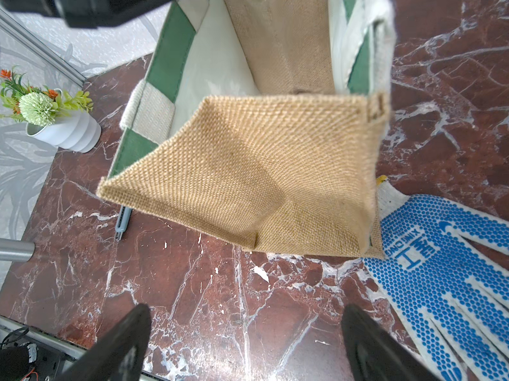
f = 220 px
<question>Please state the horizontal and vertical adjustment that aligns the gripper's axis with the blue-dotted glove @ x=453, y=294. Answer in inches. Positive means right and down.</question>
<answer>9, 4</answer>
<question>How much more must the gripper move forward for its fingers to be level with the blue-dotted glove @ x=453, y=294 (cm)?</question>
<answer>10</answer>
